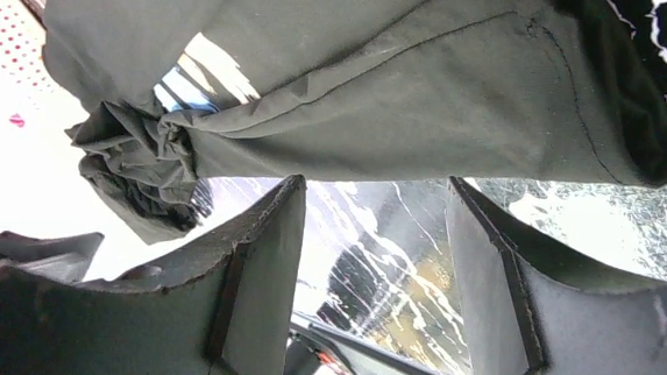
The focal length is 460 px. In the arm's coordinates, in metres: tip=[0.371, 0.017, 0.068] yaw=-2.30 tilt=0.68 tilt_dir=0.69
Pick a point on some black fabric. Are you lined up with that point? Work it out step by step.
Black fabric: at (407, 4)
Spot straight below the gripper: (463, 94)
Gap right in the image ~ -0.027 m
Gap up in the image ~ 0.031 m
Image right, in the arm's axes = (cos(yaw), sin(yaw)) = (cos(-2.30), sin(-2.30)) = (-0.666, -0.746)
Image up, in the arm's axes = (-sin(yaw), cos(yaw)) = (0.746, -0.666)
Move = gap right * image right + gap up * image up = -0.027 * (-0.666, -0.746) + 0.031 * (0.746, -0.666) = (0.041, -0.001) m
Goal = tip + move = (0.371, 0.017) + (0.041, -0.001) = (0.412, 0.016) m
Length of the move = sqrt(0.041**2 + (-0.001)**2) = 0.041 m
Lined up (within 0.02 m)? 0.041 >= 0.02, so no
